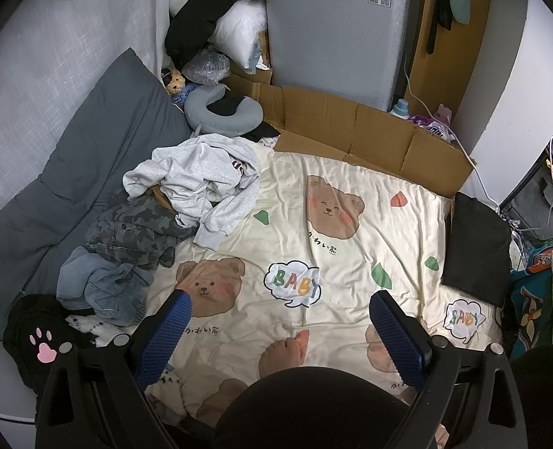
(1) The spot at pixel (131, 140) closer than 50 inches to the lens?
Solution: Yep.
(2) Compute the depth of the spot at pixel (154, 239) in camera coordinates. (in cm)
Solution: Around 52.6 centimeters.
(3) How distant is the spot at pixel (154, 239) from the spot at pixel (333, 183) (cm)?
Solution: Around 55.5 centimeters.
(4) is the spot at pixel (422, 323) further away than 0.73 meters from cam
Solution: Nope.
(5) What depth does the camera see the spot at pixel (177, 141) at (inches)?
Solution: Around 27.6 inches.
